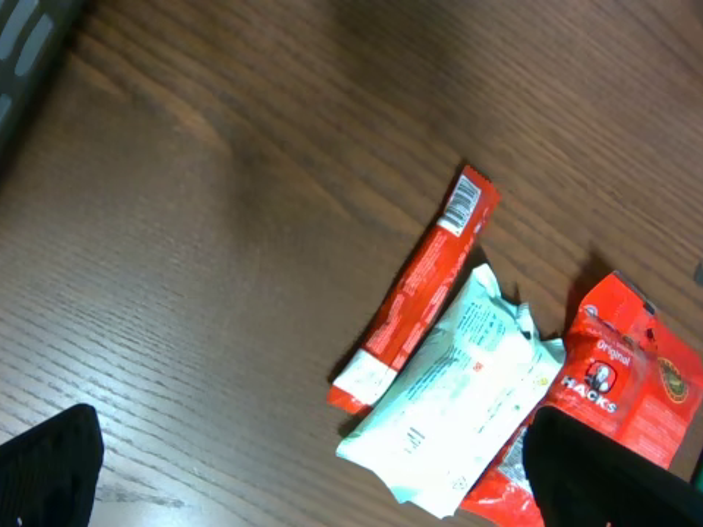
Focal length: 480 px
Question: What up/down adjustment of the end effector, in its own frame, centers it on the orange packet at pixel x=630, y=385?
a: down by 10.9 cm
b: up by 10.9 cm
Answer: a

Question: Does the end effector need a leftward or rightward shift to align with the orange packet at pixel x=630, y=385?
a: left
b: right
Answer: b

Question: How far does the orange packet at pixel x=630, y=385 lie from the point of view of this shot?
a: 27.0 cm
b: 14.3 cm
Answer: a

